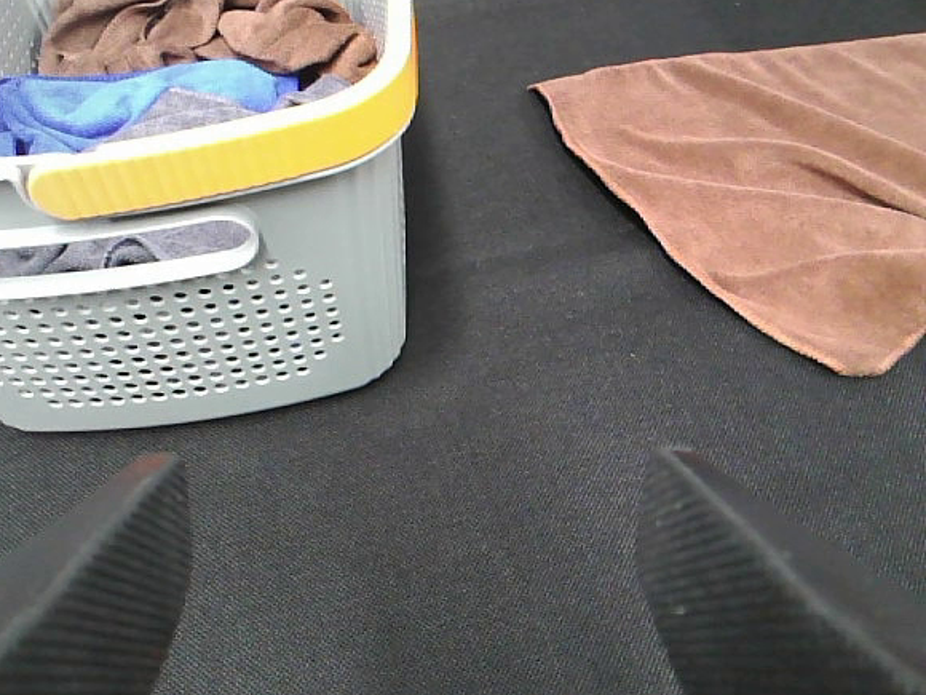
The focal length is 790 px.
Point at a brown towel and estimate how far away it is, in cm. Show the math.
Position in the image: (118, 16)
Edges: (54, 11), (350, 19)
Size in the image = sqrt((350 - 54)**2 + (19 - 11)**2) = 296 px
Physical size ~ 20.9 cm
Depth = focal length * physical size / size in the image = 790 * 20.9 / 296 = 55.8 cm
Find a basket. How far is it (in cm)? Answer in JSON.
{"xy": [284, 318], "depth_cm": 35.4}
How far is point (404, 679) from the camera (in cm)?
32.9
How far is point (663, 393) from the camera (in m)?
0.413
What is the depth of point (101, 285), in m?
0.310
